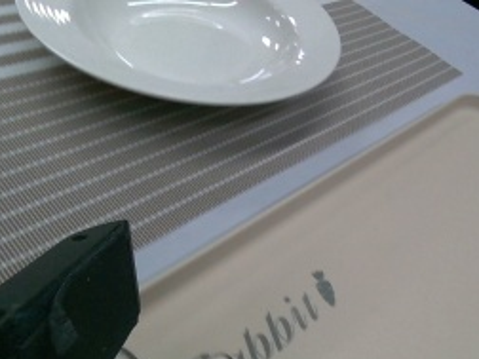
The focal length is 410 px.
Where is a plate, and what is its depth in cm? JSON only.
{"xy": [221, 52], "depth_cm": 31.2}
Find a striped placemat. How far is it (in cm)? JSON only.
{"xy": [40, 154], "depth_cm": 22.1}
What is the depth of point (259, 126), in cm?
28.0
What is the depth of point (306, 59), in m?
0.29
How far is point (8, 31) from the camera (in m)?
0.28
